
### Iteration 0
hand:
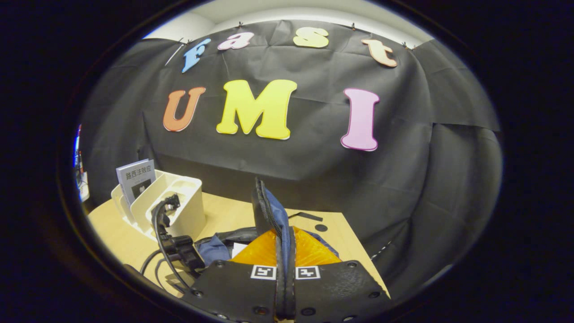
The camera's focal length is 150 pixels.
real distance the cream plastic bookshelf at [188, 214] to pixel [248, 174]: 0.35 m
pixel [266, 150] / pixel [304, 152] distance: 0.16 m
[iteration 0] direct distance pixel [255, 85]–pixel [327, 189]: 0.63 m

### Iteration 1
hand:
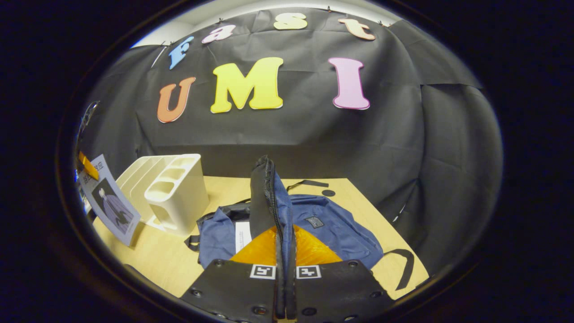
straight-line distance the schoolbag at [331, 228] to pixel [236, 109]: 0.64 m
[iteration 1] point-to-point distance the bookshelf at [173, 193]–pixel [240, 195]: 0.31 m
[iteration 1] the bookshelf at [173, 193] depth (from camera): 0.25 m
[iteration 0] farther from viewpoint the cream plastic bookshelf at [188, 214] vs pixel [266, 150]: Pixel [266, 150]
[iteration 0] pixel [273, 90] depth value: 0.54 m
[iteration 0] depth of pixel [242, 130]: 0.61 m
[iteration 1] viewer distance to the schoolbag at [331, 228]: 0.31 m
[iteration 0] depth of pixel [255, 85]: 0.55 m
